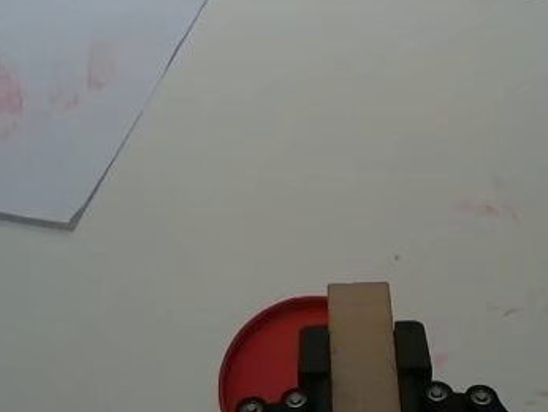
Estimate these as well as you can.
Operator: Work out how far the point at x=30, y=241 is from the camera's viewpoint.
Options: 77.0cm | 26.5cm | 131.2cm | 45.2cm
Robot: 26.5cm
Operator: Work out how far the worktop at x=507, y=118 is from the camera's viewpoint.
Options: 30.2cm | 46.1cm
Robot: 30.2cm
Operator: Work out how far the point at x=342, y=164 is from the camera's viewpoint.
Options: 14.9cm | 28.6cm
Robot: 28.6cm
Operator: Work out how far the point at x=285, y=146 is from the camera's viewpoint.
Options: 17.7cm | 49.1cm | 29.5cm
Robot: 29.5cm
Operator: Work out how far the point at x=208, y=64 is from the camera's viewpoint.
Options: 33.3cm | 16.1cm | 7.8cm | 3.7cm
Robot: 33.3cm
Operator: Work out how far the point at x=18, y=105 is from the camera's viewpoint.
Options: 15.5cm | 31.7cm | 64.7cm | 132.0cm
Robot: 31.7cm
